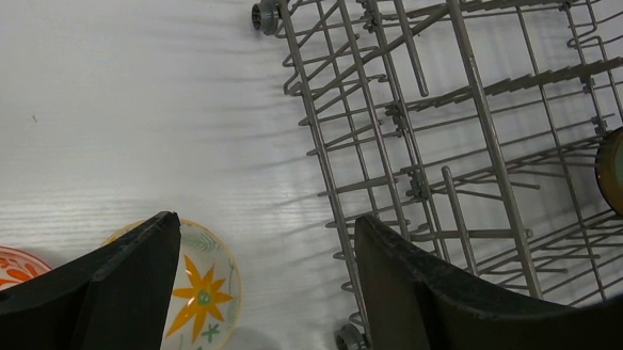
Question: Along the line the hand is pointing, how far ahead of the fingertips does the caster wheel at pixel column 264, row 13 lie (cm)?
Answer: Looks like 29.1 cm.

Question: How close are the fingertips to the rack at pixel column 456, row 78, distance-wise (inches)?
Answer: Roughly 17.2 in.

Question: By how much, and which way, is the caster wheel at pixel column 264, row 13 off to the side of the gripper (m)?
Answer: Best guess: 0.013 m left.

